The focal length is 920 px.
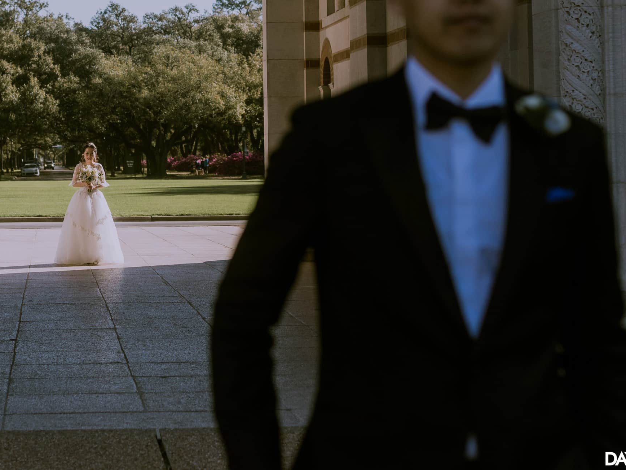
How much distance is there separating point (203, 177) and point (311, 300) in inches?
2393

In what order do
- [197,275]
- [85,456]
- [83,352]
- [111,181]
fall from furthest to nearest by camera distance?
[111,181] → [197,275] → [83,352] → [85,456]

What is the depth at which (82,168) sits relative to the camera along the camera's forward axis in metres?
15.6

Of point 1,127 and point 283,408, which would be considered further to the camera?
point 1,127

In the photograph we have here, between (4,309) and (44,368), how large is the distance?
335cm

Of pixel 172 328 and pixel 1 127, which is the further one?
pixel 1 127

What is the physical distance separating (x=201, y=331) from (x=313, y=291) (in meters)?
3.24

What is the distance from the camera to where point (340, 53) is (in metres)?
13.1

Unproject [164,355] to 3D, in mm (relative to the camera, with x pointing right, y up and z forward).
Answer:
(-1260, -1024, 7831)

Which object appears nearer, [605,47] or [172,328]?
[605,47]

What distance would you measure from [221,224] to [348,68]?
46.5 feet

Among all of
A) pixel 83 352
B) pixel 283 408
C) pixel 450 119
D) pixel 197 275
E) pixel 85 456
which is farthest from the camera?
pixel 197 275

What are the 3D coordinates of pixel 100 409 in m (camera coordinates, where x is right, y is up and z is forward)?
(-1.39, -1.14, 6.02)

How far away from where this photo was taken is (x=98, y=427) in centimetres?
553

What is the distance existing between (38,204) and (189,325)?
2687 centimetres

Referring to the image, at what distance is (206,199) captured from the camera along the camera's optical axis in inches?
1467

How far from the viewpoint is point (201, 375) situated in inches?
280

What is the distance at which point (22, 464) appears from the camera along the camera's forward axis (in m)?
4.86

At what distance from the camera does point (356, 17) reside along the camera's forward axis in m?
11.0

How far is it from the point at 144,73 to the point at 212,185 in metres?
20.3

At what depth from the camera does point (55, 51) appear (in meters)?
77.0

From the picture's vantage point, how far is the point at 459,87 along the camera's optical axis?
158cm

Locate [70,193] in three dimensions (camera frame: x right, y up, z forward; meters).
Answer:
(-11.77, 2.02, 44.66)
